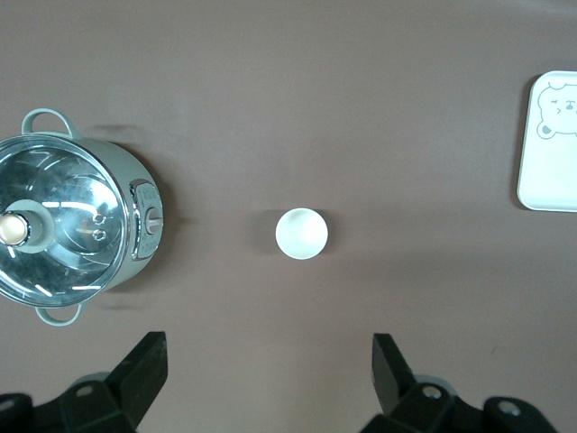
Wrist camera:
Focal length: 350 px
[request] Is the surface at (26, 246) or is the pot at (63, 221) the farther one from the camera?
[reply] It's the pot at (63, 221).
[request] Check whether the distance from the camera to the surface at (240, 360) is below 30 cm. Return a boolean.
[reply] False
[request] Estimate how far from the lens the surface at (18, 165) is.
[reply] Estimated at 49.4 cm.
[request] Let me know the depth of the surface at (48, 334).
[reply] 63.9 cm.
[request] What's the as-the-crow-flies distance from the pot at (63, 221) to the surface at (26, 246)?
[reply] 12.0 cm
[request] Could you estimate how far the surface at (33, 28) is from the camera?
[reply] It's about 57.2 cm away.
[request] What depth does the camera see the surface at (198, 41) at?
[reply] Depth: 56.6 cm.
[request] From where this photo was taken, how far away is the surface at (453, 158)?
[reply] Roughly 57.6 cm.
